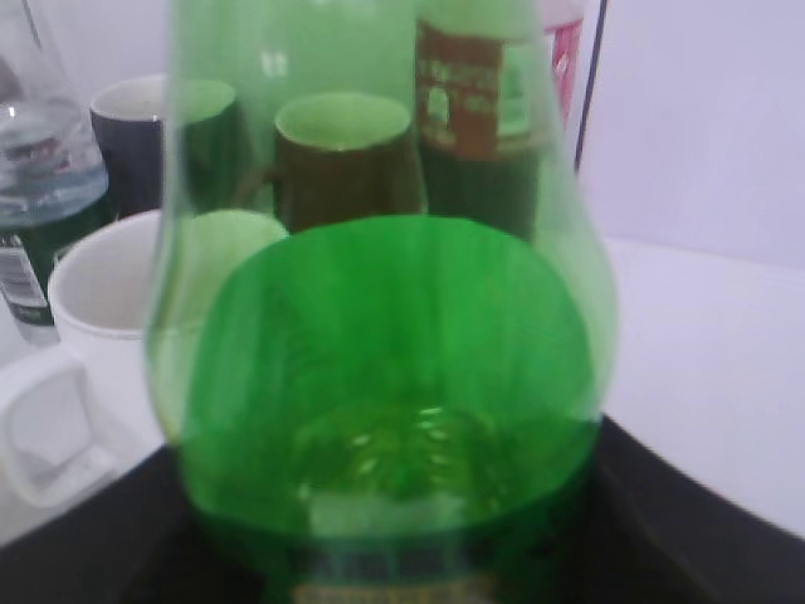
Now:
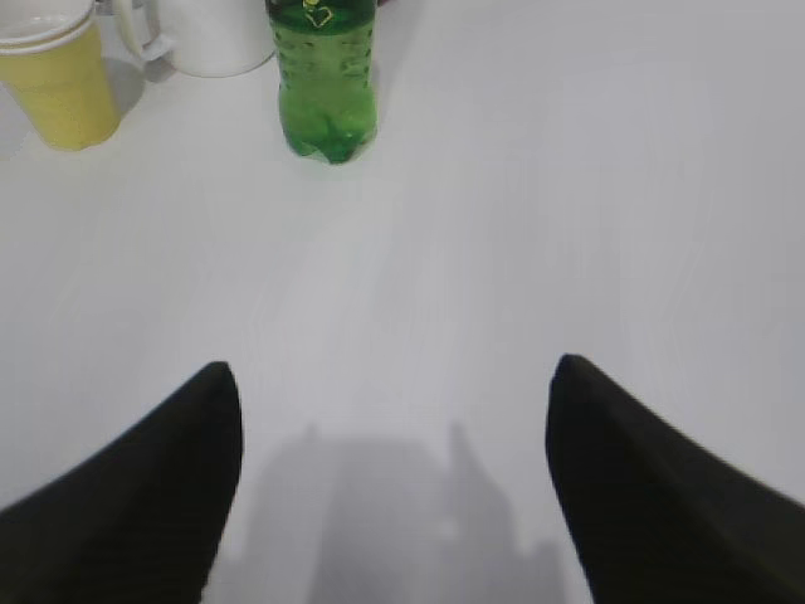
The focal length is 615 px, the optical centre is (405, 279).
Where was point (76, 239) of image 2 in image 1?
out of view
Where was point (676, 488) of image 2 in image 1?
on the gripper
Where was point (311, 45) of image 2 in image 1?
out of view
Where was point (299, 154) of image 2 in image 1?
out of view
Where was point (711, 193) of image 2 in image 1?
out of view
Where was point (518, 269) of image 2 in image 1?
out of view
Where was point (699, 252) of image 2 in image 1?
out of view
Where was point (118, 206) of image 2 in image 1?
out of view
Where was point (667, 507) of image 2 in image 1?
on the gripper
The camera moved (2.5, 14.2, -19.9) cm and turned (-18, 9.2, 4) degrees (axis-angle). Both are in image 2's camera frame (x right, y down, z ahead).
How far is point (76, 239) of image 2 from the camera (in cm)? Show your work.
In image 1: out of view, so can't triangulate
Estimated depth ≈ 31.8 cm
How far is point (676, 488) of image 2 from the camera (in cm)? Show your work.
In image 1: it moves with the camera, so can't triangulate
Estimated depth ≈ 7.5 cm
